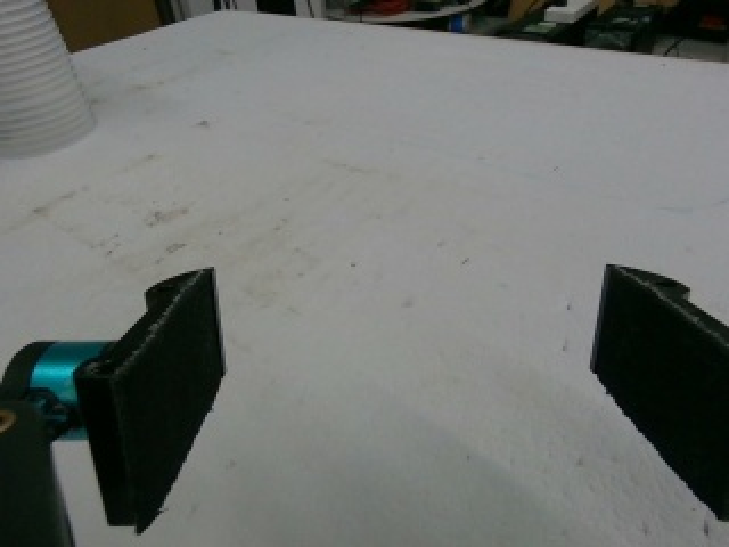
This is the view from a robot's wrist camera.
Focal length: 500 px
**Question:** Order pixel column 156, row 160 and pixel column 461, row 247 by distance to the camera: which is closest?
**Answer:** Pixel column 461, row 247

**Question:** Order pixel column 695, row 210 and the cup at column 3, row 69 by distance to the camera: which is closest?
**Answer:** Pixel column 695, row 210

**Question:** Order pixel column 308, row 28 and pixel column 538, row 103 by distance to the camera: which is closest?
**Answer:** Pixel column 538, row 103

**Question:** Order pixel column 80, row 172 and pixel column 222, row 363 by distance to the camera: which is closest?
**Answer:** Pixel column 222, row 363

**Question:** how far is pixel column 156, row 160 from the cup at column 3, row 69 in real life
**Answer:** 0.105m

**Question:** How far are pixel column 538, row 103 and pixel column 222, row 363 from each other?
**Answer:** 0.275m

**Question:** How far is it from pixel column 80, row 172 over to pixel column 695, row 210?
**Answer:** 0.320m

